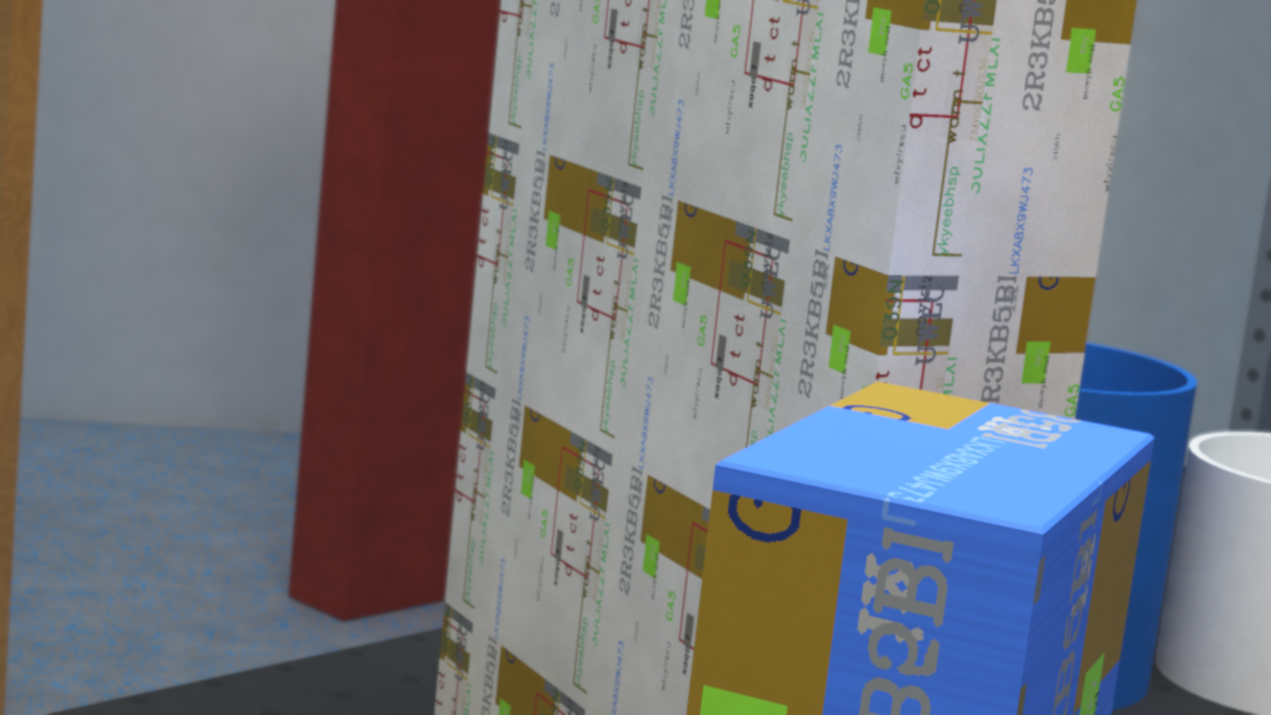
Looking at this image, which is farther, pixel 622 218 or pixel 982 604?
pixel 622 218

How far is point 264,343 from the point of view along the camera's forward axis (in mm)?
3947

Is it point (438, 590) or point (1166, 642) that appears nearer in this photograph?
point (1166, 642)

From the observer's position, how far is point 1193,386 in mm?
809

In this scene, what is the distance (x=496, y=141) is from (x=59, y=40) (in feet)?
10.653

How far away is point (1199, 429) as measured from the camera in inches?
169.54

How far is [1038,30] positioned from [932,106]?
1.22 inches

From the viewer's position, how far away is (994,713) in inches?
16.30

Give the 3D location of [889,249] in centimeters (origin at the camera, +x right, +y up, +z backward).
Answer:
(5.5, 2.3, -51.4)

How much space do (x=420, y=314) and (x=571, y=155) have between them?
2423mm

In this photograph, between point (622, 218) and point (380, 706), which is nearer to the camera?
point (622, 218)

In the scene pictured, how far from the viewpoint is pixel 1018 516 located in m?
0.412

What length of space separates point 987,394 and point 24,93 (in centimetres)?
198.8

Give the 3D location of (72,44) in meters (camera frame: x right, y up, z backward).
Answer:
(-0.891, 0.496, -3.782)

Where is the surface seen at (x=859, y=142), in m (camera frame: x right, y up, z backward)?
(0.049, 0.047, -0.523)

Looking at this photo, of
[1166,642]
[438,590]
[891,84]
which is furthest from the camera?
[438,590]

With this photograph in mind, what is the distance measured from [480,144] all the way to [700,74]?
98.27 inches

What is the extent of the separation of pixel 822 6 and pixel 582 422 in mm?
150

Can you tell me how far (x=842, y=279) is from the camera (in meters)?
0.530

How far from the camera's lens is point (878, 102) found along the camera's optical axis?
0.517m

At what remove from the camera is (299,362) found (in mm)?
3966

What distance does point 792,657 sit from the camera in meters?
0.428

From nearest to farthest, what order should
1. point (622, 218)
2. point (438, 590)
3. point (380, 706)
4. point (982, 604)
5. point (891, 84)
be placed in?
point (982, 604), point (891, 84), point (622, 218), point (380, 706), point (438, 590)
